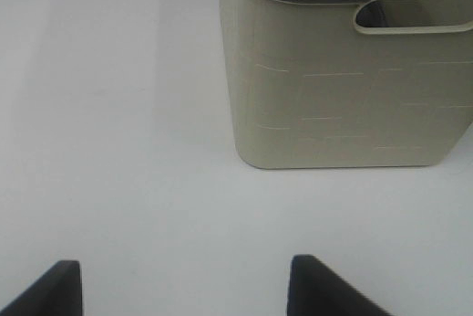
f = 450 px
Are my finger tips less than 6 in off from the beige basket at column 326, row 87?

nope

